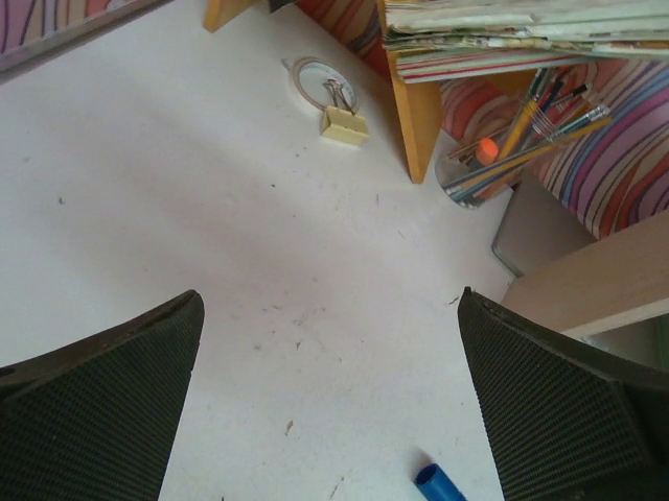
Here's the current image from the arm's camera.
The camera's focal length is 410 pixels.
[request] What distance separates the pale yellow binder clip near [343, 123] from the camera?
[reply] 45.4 cm
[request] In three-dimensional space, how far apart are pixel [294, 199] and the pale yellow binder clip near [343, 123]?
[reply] 11.6 cm
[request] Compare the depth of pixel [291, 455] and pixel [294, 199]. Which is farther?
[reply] pixel [294, 199]
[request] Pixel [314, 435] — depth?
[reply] 30.8 cm
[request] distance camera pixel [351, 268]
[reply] 39.7 cm
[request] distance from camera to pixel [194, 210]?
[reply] 34.3 cm
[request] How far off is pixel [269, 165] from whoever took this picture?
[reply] 40.4 cm
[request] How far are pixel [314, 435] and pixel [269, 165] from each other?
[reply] 24.8 cm
